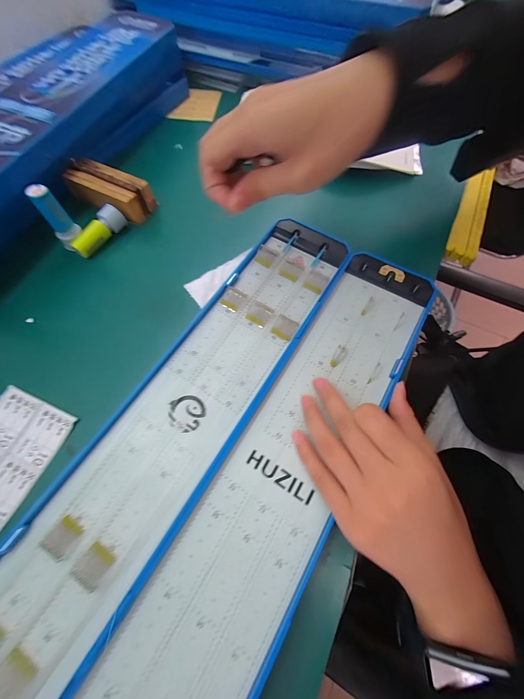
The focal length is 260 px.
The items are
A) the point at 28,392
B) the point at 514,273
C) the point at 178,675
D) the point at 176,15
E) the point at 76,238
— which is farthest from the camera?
the point at 514,273

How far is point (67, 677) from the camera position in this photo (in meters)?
0.145

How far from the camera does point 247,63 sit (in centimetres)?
38.1

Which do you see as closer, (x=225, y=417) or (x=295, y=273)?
(x=225, y=417)

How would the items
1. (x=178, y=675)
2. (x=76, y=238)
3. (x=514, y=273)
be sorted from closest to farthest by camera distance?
(x=178, y=675)
(x=76, y=238)
(x=514, y=273)

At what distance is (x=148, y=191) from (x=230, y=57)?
0.285 meters

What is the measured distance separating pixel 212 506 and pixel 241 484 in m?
0.024

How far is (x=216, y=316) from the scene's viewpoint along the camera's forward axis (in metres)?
0.245

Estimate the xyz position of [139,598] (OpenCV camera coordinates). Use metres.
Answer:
(-0.075, 0.153, 0.160)

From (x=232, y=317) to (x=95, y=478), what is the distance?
165 mm

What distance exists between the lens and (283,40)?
36.2cm

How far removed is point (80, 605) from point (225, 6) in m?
0.684

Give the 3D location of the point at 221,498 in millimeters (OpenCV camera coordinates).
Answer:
(-29, 105, 184)

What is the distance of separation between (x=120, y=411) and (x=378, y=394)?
20.8 cm

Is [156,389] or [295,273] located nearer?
[156,389]

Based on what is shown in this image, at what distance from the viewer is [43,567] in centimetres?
16.7

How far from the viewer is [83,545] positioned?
0.172 metres

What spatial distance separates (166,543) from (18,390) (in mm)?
173

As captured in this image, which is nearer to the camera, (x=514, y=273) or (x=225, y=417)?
(x=225, y=417)

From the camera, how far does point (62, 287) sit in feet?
0.894

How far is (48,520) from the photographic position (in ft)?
0.580

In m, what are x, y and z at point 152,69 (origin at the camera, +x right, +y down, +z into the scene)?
(-0.146, -0.375, 0.348)

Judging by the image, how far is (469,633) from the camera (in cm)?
14.7
